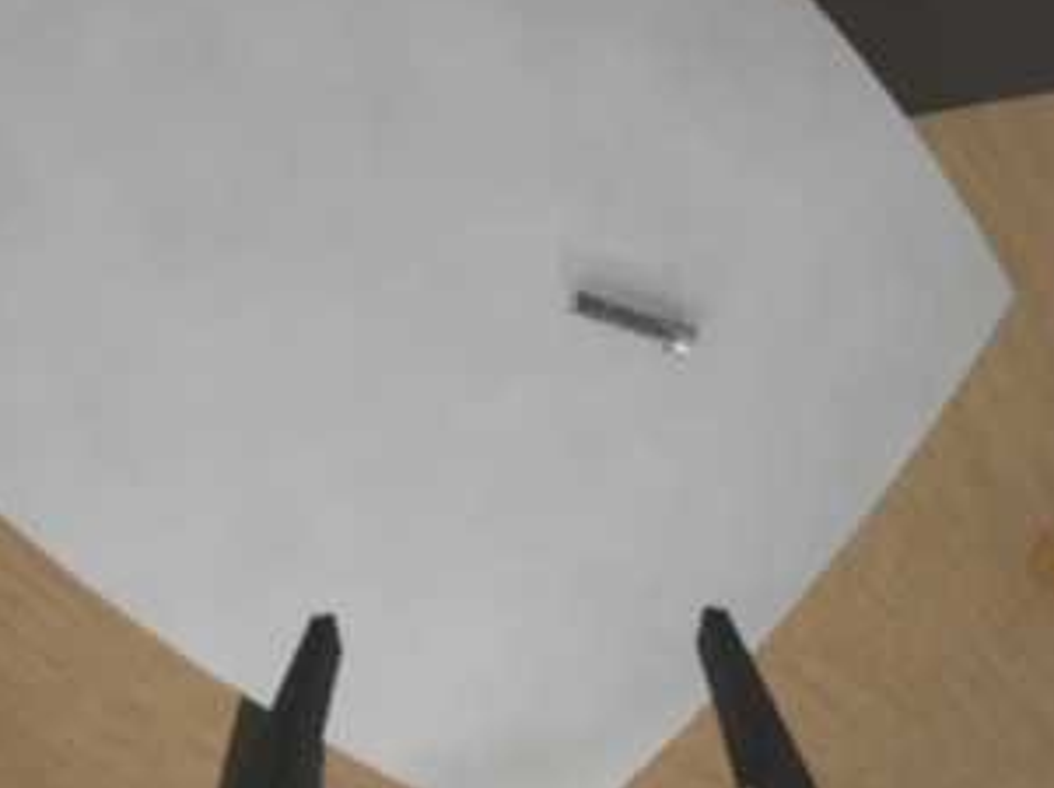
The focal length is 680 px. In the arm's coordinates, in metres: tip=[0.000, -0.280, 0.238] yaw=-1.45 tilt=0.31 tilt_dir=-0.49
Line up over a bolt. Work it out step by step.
Bolt: pixel (635, 323)
Going straight down, the gripper lands at: (430, 408)
Offset right in the image ≈ 0.096 m
Offset up in the image ≈ 0.040 m
Image right, in the arm's axes = (cos(yaw), sin(yaw)) = (cos(-1.45), sin(-1.45)) = (0.121, -0.993)
Image up, in the arm's axes = (-sin(yaw), cos(yaw)) = (0.993, 0.121)
Move = offset right × image right + offset up × image up = 0.096 × (0.121, -0.993) + 0.040 × (0.993, 0.121) = (0.051, -0.090) m
Goal = tip + move = (0.000, -0.280) + (0.051, -0.090) = (0.051, -0.370) m
Distance to move = √(0.051² + (-0.090)²) = 0.103 m
Lined up to begin with (within 0.02 m)? 0.103 ≥ 0.02, so no
